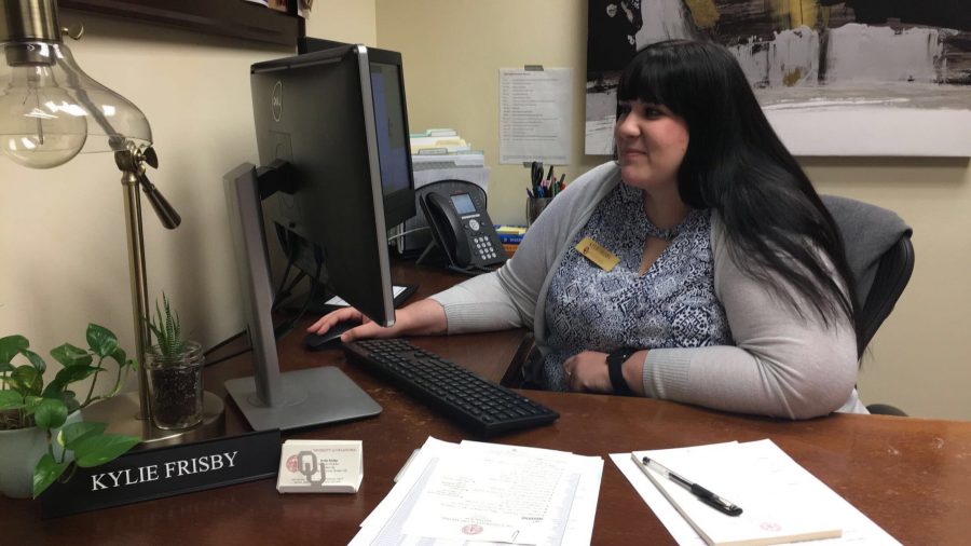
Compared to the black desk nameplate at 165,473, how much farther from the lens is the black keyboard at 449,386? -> 0.25 meters
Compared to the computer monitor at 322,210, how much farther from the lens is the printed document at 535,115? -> 1.36 meters
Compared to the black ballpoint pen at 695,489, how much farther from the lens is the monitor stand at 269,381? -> 0.17 meters
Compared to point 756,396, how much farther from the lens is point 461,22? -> 1.26 meters
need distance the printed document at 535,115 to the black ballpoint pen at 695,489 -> 1.64 meters
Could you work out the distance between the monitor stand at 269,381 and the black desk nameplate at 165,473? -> 0.22 meters
